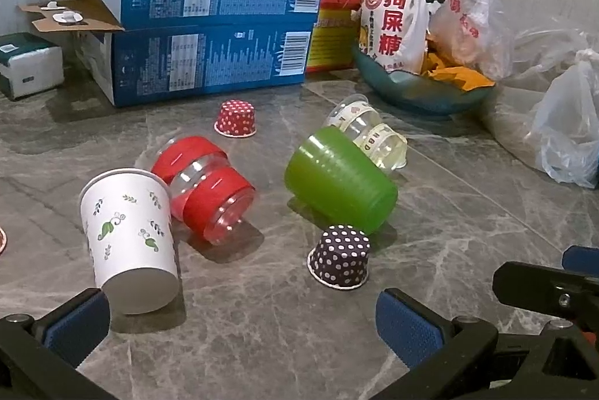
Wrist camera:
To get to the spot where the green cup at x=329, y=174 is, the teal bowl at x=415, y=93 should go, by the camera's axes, 18 cm left, 13 cm down and 22 cm back.
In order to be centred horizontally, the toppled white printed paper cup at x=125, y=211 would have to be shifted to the right.
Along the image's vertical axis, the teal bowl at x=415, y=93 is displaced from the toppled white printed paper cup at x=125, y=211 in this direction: up.
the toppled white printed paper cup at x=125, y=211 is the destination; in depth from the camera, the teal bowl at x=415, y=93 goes closer
